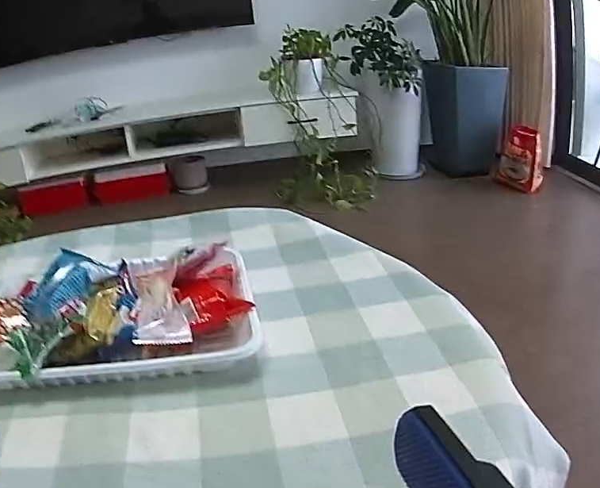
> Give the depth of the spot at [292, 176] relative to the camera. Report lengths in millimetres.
~2216 mm.
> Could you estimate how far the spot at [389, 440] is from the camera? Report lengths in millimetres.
~317 mm.
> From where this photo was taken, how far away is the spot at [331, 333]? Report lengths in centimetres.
~43.3 cm.
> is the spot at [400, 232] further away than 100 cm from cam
Yep.
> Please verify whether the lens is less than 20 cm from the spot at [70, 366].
Nope.
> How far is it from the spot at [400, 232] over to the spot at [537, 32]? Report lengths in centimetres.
~120.7 cm.
